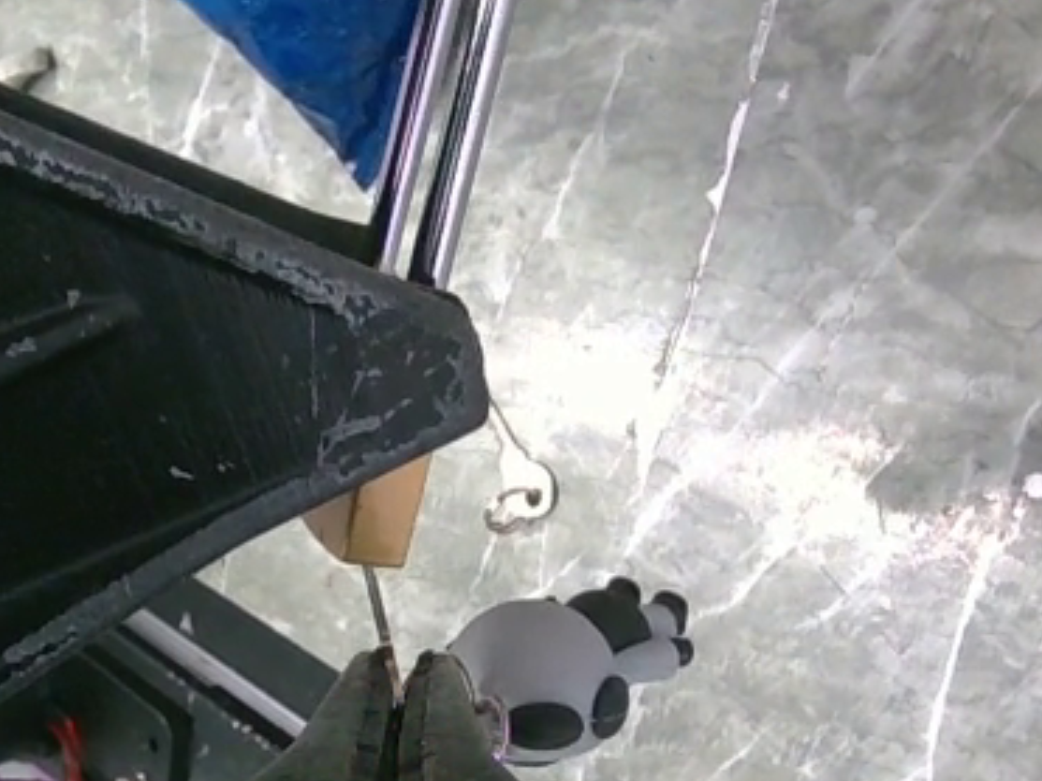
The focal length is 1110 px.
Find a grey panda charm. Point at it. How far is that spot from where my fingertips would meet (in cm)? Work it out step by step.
Where the fingertips would meet: at (405, 673), depth ≈ 14.9 cm
Grey panda charm: at (565, 667), depth ≈ 16.9 cm
Forward = object depth - fingertip depth = 16.9 - 14.9 = 2.0 cm
Right of the fingertips ≈ 2.4 cm
Down from the fingertips ≈ 0.2 cm
Distance = sqrt(forward^2 + right^2 + down^2) = sqrt(2.0^2 + 2.4^2 + 0.2^2) = 3.1 cm
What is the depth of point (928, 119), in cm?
21.5
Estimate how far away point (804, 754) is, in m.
0.259
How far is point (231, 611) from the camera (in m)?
0.392
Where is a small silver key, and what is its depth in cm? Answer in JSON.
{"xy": [526, 498], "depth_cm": 29.6}
